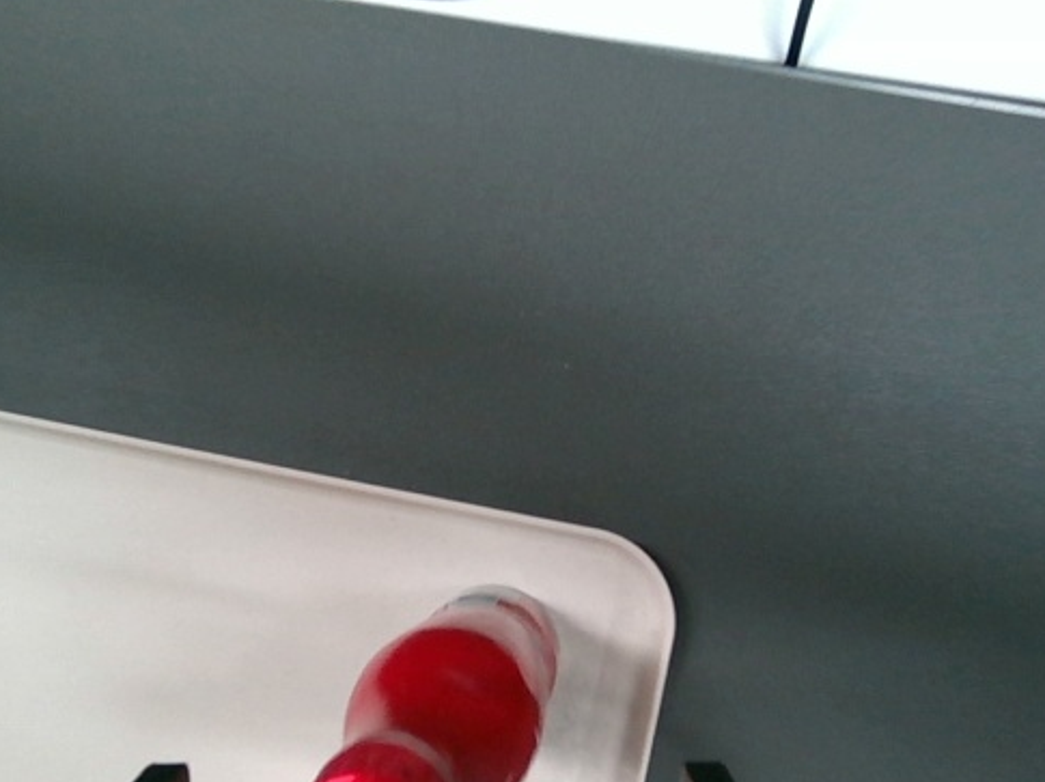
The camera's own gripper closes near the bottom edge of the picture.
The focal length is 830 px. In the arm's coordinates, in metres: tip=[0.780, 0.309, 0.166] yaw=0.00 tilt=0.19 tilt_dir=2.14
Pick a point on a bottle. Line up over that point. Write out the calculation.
Bottle: pixel (449, 703)
Going straight down, the gripper lands at: (433, 767)
Error right in the picture ≈ -0.002 m
Error up in the picture ≈ 0.004 m
Picture right, in the arm's axes = (cos(yaw), sin(yaw)) = (cos(0.00), sin(0.00)) = (1.000, 0.000)
Picture up, in the arm's axes = (-sin(yaw), cos(yaw)) = (0.000, 1.000)
Move = error right * picture right + error up * picture up = -0.002 * (1.000, 0.000) + 0.004 * (0.000, 1.000) = (-0.002, 0.004) m
New position = tip + move = (0.780, 0.309) + (-0.002, 0.004) = (0.778, 0.313) m
Distance to move = sqrt((-0.002)^2 + 0.004^2) = 0.004 m
Lined up to begin with (within 0.02 m)? 0.004 < 0.02, so yes
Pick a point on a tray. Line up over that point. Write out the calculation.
Tray: pixel (31, 610)
Going straight down, the gripper lands at: (433, 767)
Error right in the picture ≈ -0.201 m
Error up in the picture ≈ 0.014 m
Picture right, in the arm's axes = (cos(yaw), sin(yaw)) = (cos(0.00), sin(0.00)) = (1.000, 0.000)
Picture up, in the arm's axes = (-sin(yaw), cos(yaw)) = (0.000, 1.000)
Move = error right * picture right + error up * picture up = -0.201 * (1.000, 0.000) + 0.014 * (0.000, 1.000) = (-0.201, 0.014) m
New position = tip + move = (0.780, 0.309) + (-0.201, 0.014) = (0.579, 0.323) m
Distance to move = sqrt((-0.201)^2 + 0.014^2) = 0.201 m
Lined up to begin with (within 0.02 m)? 0.201 >= 0.02, so no
